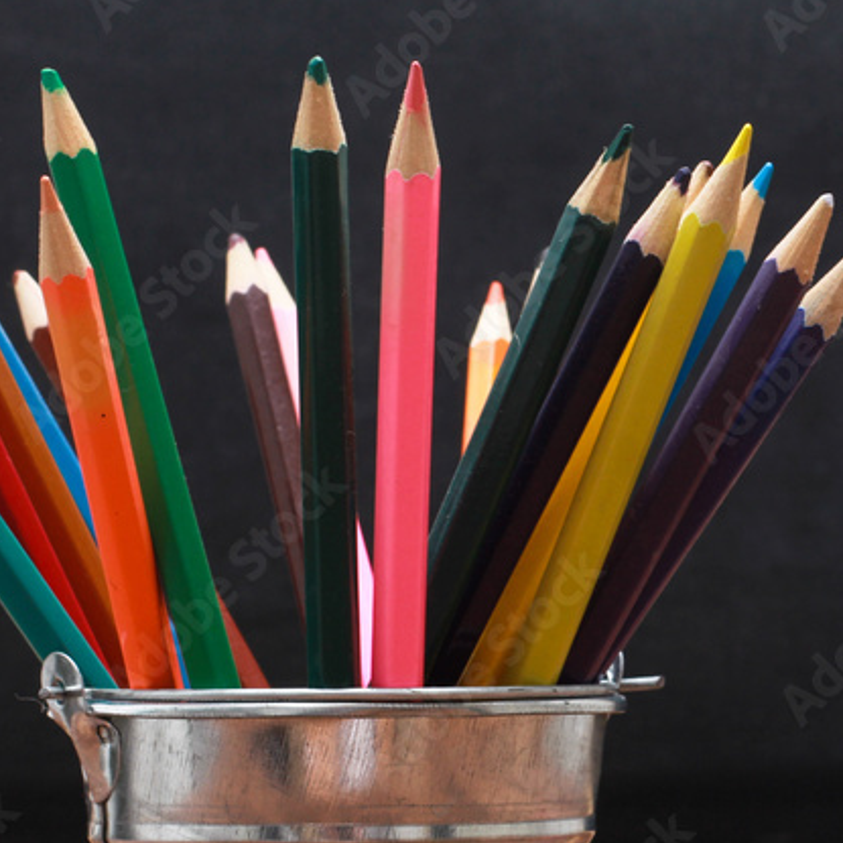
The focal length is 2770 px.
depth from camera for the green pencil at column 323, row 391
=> 36.3cm.
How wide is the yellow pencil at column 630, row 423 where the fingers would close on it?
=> 0.7cm.
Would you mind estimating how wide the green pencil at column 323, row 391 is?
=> 0.7cm.
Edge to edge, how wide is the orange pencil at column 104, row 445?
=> 0.7cm.
